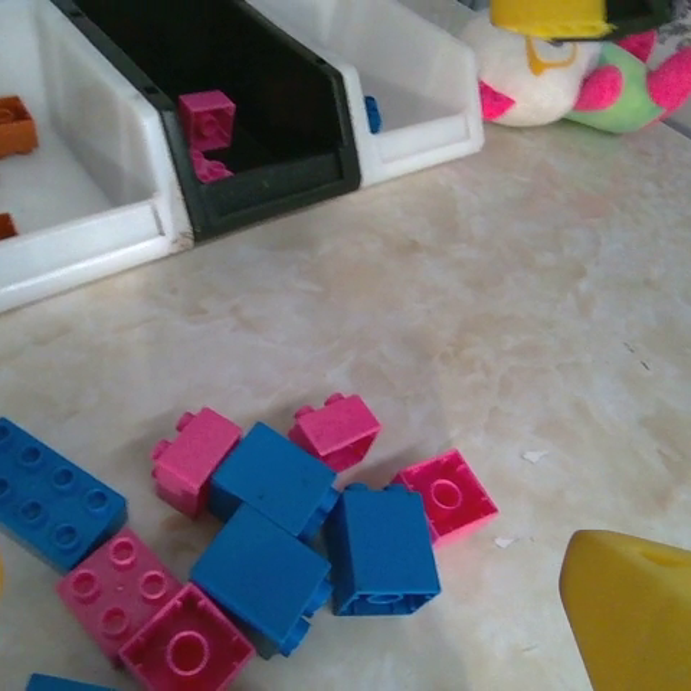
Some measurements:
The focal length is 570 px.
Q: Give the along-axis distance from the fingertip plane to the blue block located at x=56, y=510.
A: Approximately 3.5 inches.
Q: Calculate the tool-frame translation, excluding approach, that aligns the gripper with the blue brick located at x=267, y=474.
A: Left: 0.2 inches, down: 2.6 inches.
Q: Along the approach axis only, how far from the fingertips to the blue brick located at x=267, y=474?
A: Approximately 4.1 inches.
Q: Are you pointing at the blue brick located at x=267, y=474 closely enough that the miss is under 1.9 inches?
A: No.
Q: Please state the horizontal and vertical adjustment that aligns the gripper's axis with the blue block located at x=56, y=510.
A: Left: 3.2 inches, down: 2.8 inches.
